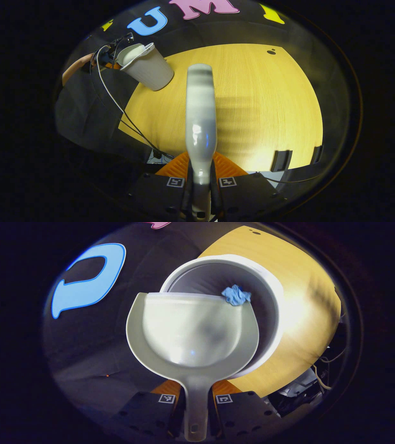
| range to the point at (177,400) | 7.1cm |
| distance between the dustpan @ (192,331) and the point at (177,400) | 11.0cm |
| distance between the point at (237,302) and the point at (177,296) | 9.8cm |
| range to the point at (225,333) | 15.6cm |
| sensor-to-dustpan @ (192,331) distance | 15.4cm |
